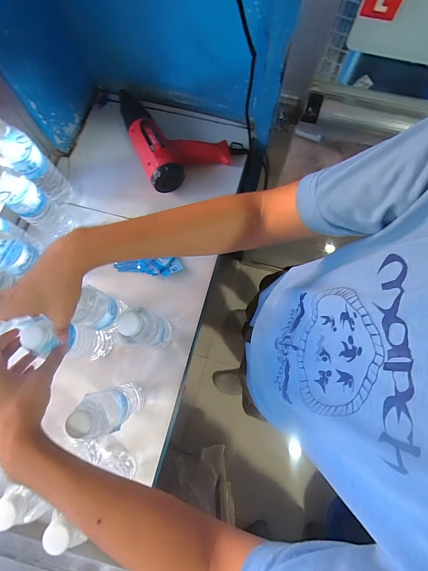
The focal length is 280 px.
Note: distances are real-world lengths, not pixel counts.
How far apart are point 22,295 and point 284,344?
32.7 centimetres

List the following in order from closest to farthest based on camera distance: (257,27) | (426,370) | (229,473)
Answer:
(426,370), (257,27), (229,473)

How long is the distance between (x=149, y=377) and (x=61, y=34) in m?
0.71

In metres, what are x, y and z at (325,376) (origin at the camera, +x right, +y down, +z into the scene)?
(0.122, 0.100, 0.310)

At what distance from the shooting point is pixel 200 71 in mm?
636

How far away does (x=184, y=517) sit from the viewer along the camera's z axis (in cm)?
29.7

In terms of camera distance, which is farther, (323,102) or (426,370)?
(323,102)

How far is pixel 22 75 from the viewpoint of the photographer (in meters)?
0.53

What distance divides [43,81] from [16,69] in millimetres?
62

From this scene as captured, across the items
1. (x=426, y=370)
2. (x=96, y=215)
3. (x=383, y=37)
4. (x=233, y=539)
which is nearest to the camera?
(x=426, y=370)

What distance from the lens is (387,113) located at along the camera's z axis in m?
0.51

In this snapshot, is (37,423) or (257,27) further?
(257,27)

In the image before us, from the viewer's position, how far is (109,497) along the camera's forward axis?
0.29 m

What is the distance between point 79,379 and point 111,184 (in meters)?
0.44

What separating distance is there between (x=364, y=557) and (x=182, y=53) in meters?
0.83

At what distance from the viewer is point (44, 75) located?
57.2 cm

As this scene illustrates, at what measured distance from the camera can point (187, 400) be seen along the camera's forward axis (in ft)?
4.47

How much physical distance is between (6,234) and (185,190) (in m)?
0.37

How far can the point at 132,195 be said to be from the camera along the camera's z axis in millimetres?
663

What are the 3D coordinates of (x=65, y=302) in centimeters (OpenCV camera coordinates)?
(-17.2, 2.0, 33.0)

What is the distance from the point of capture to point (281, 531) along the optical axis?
116.6 centimetres

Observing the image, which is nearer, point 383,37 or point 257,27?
point 383,37

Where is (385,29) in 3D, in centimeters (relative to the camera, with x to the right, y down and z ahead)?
(25.3, -37.6, 42.1)
